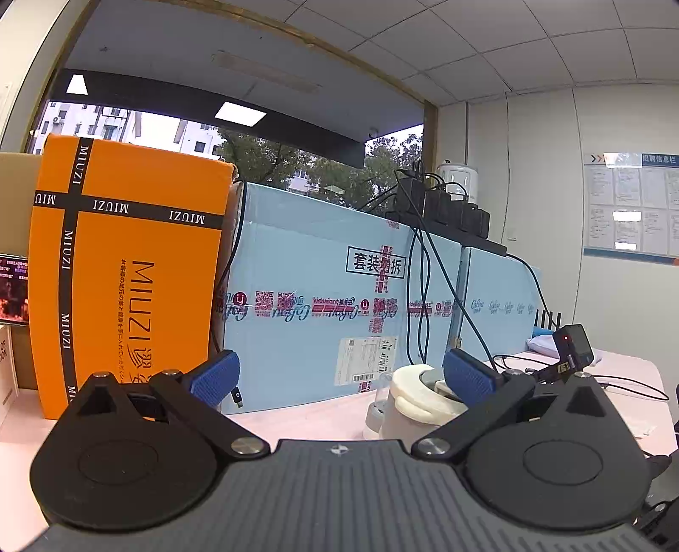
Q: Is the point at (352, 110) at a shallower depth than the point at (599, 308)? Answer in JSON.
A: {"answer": false}
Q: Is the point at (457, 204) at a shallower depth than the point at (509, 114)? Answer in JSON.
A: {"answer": true}
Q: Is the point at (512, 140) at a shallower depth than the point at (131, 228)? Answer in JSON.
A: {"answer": false}
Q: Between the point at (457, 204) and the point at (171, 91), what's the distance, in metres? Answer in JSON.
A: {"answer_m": 3.67}
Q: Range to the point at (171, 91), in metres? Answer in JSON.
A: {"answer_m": 2.83}
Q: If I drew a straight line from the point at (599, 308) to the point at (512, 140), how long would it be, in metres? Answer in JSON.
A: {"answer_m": 1.61}
